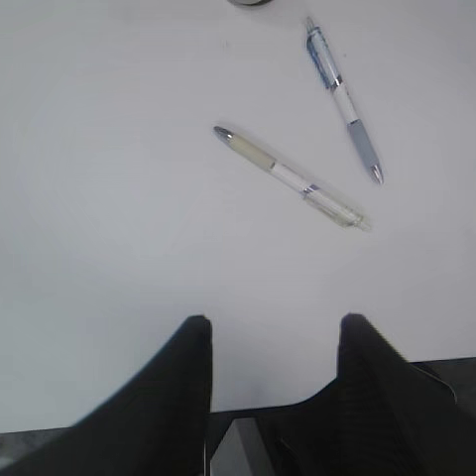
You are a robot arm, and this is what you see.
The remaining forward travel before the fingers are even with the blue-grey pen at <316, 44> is 32 cm.
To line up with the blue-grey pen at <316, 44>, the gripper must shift right.
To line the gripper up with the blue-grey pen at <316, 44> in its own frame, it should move 4 cm right and 7 cm up.
